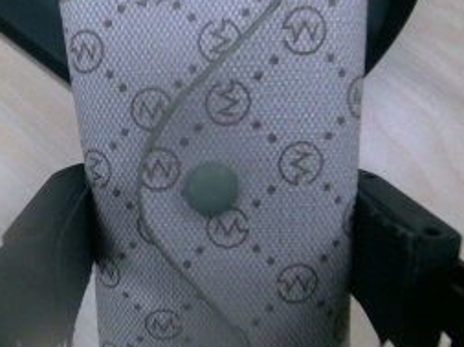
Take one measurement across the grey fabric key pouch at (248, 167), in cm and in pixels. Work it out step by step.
Physical size ~ 5.5 cm
Edge pixels: (85, 167), (356, 167)
Apparent size = 356 - 85 = 271 px
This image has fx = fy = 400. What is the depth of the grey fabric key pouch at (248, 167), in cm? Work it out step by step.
Distance = focal length * physical size / apparent size = 400 * 5.5 / 271 = 8.1 cm
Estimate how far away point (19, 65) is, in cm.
19.8
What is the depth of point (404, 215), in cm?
7.3
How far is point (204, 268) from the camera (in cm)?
8.1
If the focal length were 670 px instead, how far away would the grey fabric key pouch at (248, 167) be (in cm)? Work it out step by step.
Distance = focal length * physical size / apparent size = 670 * 5.5 / 271 = 13.6 cm
